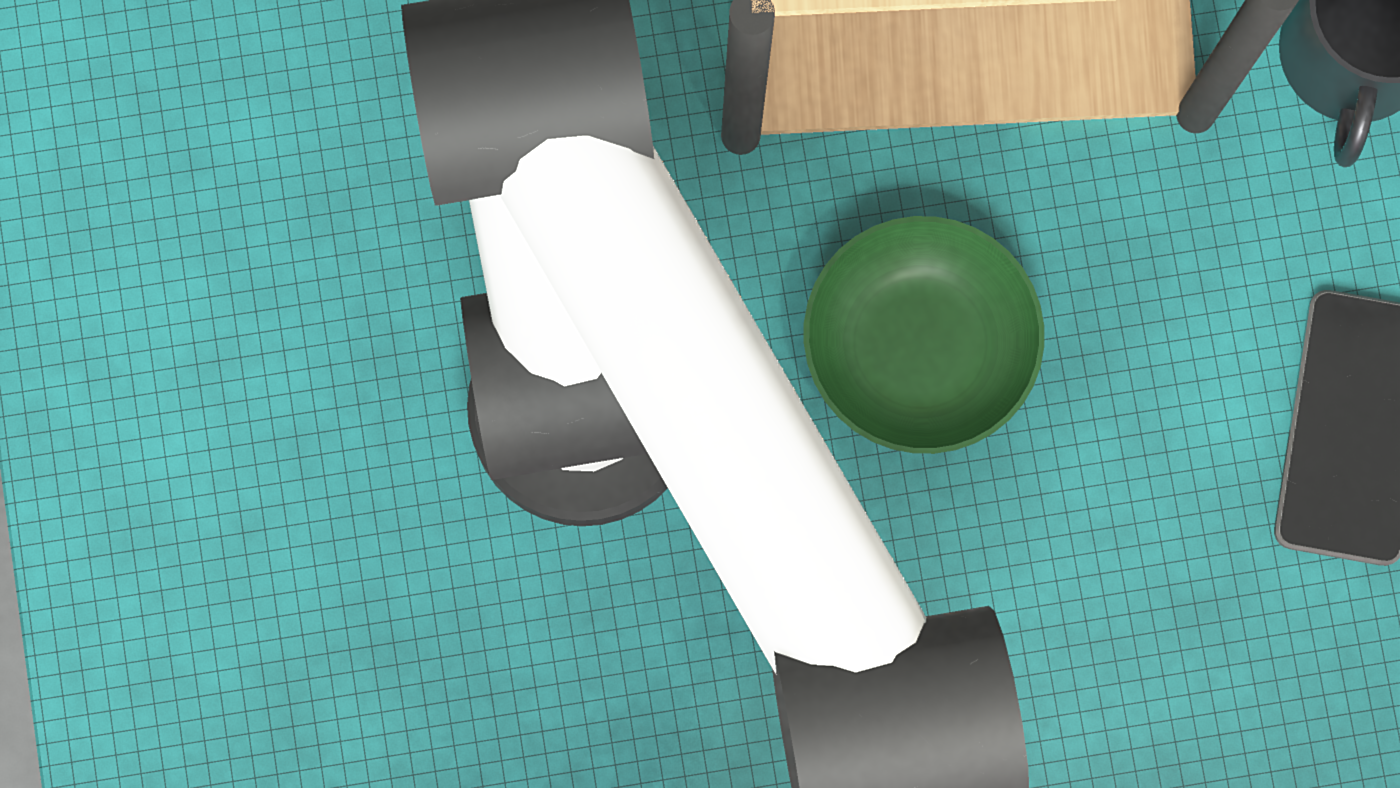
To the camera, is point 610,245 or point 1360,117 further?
point 1360,117

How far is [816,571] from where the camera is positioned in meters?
1.448

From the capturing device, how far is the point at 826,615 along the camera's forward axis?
144.7 centimetres

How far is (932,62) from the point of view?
1799mm

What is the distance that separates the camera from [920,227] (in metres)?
1.766

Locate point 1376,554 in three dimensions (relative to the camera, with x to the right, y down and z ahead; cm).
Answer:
(36.1, 8.6, 175.9)

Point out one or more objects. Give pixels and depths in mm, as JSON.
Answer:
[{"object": "bowl", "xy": [924, 334], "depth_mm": 1779}]

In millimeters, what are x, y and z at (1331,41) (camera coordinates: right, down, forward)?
(346, -193, 1807)

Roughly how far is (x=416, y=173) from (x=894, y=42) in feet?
0.888

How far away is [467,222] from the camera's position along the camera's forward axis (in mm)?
1791

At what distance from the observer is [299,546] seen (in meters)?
1.763

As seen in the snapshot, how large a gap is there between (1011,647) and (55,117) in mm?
593

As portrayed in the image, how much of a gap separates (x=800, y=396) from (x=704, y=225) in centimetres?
10.7

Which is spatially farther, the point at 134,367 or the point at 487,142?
the point at 134,367

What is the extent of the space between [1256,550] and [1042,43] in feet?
0.982

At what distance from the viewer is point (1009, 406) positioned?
1750 mm

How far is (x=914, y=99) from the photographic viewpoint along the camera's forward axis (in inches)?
70.70
